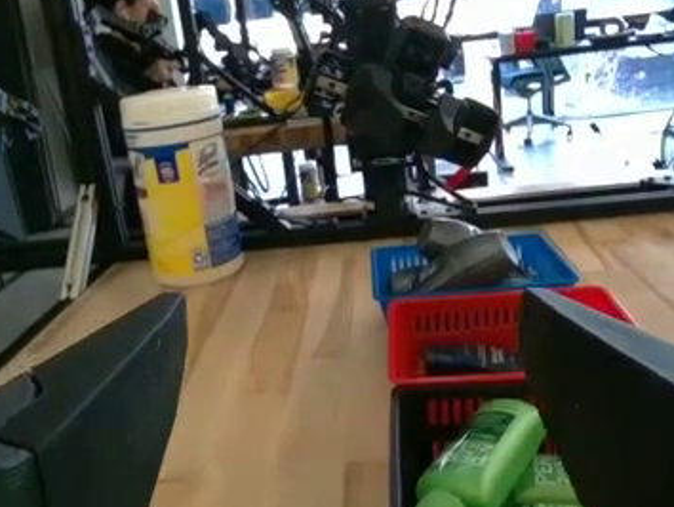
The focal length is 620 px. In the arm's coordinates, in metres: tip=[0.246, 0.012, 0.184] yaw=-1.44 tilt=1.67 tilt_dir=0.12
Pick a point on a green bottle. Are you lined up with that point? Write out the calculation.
Green bottle: at (482, 450)
Where the gripper would land, going straight down: below the picture
Gap right in the picture: about 0.049 m
Gap up in the picture: about 0.151 m
Picture right, in the arm's axes = (cos(yaw), sin(yaw)) = (cos(-1.44), sin(-1.44)) = (0.130, -0.991)
Picture up, in the arm's axes = (-sin(yaw), cos(yaw)) = (0.991, 0.130)
Move = gap right * picture right + gap up * picture up = 0.049 * (0.130, -0.991) + 0.151 * (0.991, 0.130) = (0.156, -0.029) m
Goal = tip + move = (0.246, 0.012) + (0.156, -0.029) = (0.402, -0.017) m
Distance to move = sqrt(0.156^2 + (-0.029)^2) = 0.159 m
Lined up (within 0.02 m)? 0.159 >= 0.02, so no
